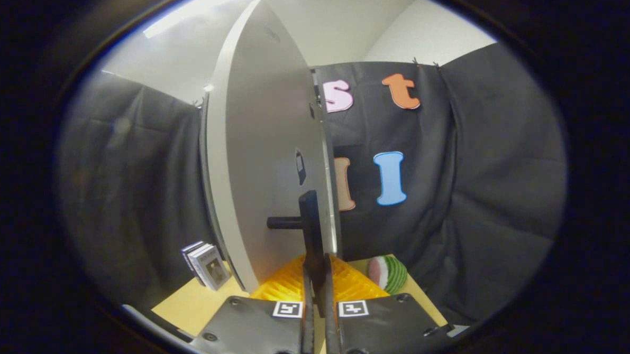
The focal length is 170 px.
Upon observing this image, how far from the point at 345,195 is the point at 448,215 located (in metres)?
0.661

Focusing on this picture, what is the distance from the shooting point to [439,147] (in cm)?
73.1

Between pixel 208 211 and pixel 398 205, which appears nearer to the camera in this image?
pixel 398 205

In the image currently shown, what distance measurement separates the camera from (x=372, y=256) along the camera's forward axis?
90.4 cm

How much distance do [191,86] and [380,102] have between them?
69.28 inches

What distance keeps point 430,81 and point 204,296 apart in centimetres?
178.7

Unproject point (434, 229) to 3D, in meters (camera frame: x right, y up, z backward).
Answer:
(0.714, -0.349, -0.817)

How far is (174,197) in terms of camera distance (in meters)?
0.793

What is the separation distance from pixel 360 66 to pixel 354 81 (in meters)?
0.143

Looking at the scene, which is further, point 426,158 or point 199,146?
point 199,146

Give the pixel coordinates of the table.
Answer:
(198, 305)

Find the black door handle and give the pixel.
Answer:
(310, 226)

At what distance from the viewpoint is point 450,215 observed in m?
0.775

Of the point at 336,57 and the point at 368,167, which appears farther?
the point at 336,57

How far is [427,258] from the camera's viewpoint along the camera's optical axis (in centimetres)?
86.0

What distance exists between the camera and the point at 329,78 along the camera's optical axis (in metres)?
0.839

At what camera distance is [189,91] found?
3.639ft

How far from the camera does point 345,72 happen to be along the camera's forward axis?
2.667 feet

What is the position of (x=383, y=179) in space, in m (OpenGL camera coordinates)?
(0.352, -0.011, -0.841)
